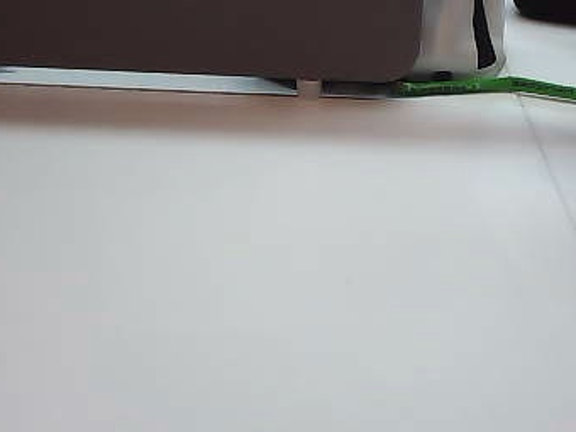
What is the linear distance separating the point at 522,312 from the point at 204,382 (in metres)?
0.17

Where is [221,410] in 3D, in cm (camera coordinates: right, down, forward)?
(-3.0, 8.7, 35.4)

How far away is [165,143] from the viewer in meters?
0.63

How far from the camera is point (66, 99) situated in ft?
2.37

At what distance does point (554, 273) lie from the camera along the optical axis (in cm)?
45.1

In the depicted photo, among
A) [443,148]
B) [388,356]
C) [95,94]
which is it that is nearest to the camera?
[388,356]

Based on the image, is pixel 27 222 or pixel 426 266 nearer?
pixel 426 266

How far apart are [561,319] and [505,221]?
109 millimetres

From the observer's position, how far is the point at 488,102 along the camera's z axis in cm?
70.9

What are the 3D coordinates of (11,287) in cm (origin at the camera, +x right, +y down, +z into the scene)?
(-15.5, 3.9, 44.4)

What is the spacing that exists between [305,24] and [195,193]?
21.8 centimetres

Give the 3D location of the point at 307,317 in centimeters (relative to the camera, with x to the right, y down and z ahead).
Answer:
(1.0, 5.4, 41.4)

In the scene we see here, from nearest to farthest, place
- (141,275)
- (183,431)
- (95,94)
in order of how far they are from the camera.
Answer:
1. (183,431)
2. (141,275)
3. (95,94)

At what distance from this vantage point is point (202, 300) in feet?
1.41

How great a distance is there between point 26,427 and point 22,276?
0.413 ft

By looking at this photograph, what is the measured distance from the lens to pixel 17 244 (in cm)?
48.6

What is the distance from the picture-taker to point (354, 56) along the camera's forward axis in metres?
0.69

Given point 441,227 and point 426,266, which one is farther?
point 441,227

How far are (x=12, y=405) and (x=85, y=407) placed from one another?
3.3 cm

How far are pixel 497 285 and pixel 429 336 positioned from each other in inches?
2.60

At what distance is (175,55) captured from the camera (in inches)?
27.73

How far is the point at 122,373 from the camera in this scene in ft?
1.24

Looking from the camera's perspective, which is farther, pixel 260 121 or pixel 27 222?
pixel 260 121
